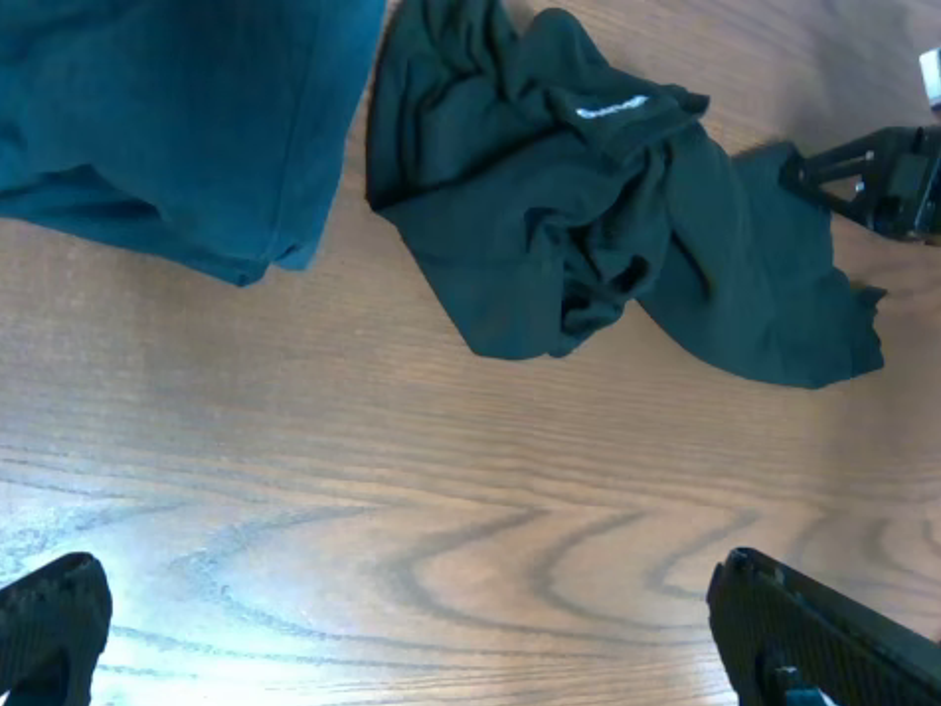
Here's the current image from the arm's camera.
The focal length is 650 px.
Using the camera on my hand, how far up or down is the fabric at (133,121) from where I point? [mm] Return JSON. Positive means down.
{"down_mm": -45}
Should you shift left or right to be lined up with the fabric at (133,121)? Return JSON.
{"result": "left"}
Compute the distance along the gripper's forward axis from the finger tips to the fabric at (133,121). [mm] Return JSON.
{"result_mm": 189}
